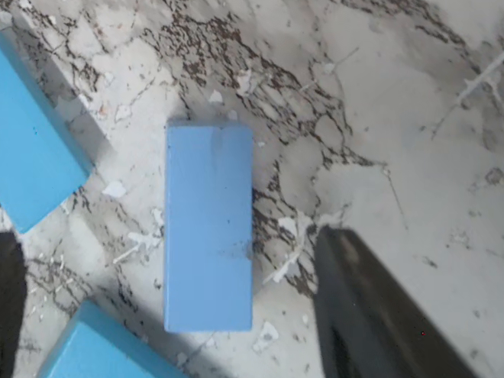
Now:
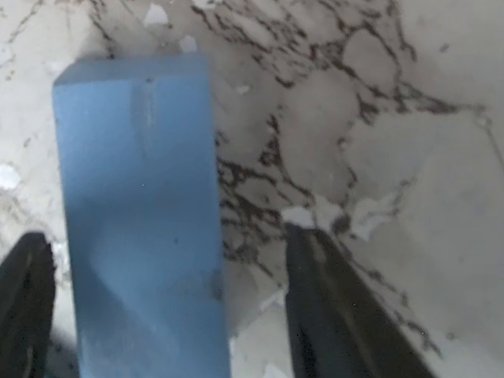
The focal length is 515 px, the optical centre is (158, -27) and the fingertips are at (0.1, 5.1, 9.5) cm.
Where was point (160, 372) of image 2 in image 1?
[211, 318]
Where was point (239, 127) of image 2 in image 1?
[258, 167]
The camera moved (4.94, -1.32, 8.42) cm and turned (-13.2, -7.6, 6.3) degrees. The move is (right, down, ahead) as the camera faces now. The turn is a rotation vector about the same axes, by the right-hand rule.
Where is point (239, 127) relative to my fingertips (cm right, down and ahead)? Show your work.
Same point in image 1: (258, 167)
Lens distortion: small
With the camera's turn undone = (258, 167) rotated by (13.2, 7.6, -6.3) degrees = (338, 30)
Shift in x = 338 − 239 = 99 px
Pixels from centre = 338 − 158 = 180 px
Depth = (focal length × move right − pixels from centre × move ahead) / shift = (515 × 4.94 − 180 × 8.42) / 99 = (2544.1 − 1515.6) / 99 = 1028.5 / 99 = 10.4 cm
Right of the camera ≈ 1.6 cm
Down from the camera ≈ 2.9 cm
Offset = (right, down, depth) − fingertips = (1.6, 2.9, 10.4) − (0.1, 5.1, 9.5) = (1.5, -2.2, 0.9) cm
Is that point where the fingertips would close? no
